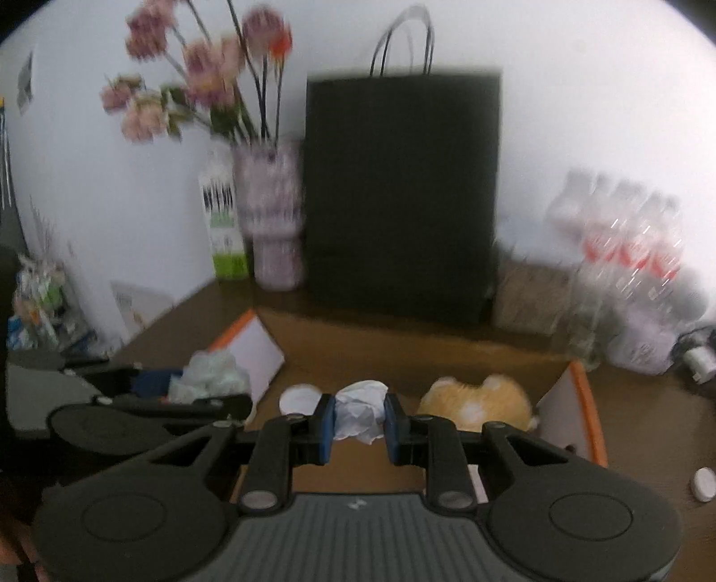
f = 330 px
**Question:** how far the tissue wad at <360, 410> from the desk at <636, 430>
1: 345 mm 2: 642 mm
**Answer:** 1

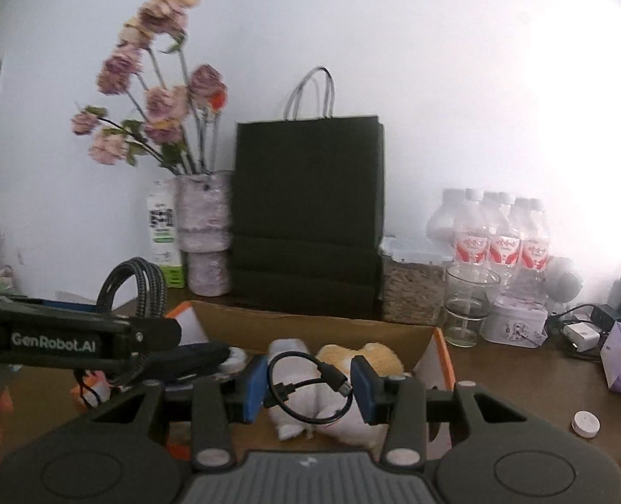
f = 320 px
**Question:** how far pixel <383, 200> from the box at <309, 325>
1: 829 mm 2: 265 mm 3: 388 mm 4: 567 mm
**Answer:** 2

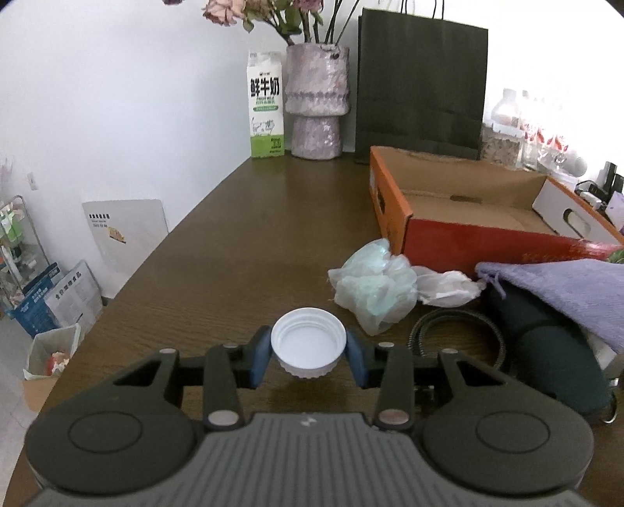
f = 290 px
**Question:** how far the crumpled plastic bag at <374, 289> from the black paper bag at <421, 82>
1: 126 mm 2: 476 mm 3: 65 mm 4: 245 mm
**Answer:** 2

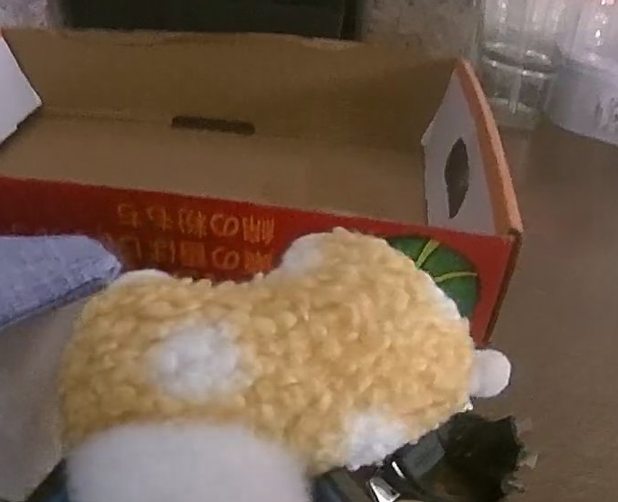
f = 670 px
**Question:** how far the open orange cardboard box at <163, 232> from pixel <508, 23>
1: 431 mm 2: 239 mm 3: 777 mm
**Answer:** 1

